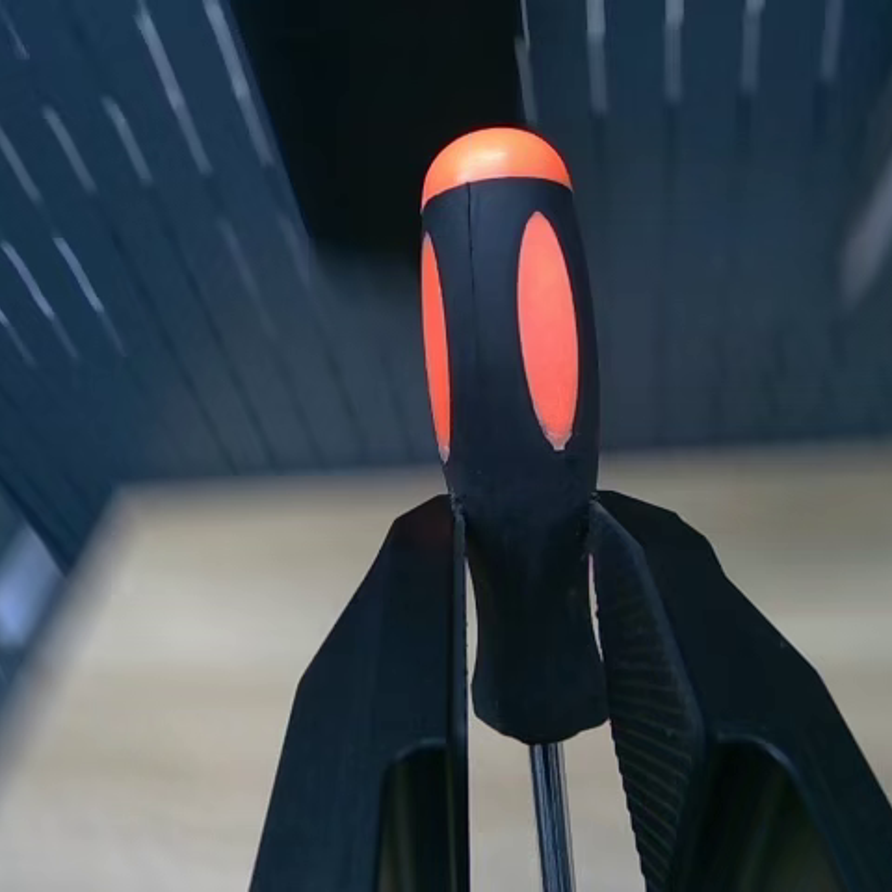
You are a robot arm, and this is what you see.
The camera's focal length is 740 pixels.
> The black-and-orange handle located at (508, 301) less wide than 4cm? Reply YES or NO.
YES
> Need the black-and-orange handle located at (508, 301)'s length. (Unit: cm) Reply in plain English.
8.2cm, roughly.
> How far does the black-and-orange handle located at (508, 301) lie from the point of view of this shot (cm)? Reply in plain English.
It's 9.1cm away.
